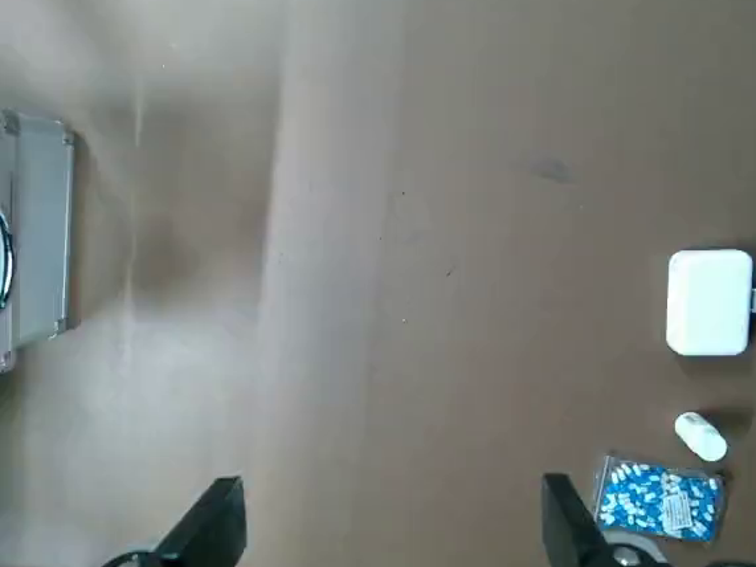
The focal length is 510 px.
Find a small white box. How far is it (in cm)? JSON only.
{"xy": [712, 297], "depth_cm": 51.6}
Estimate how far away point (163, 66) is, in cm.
56.1
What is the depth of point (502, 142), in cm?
54.1
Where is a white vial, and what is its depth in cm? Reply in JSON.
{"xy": [695, 431], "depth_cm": 53.8}
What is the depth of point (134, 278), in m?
0.604
